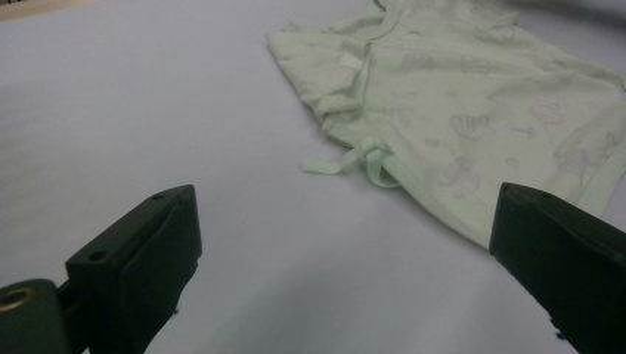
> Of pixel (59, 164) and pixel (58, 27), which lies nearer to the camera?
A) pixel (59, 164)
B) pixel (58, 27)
A) pixel (59, 164)
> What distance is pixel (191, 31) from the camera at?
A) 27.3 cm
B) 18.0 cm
A) 27.3 cm
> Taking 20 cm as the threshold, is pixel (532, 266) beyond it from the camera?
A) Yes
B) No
B) No
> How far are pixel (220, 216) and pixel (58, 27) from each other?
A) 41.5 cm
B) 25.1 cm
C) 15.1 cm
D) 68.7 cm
B) 25.1 cm
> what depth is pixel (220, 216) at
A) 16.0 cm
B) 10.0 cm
A) 16.0 cm
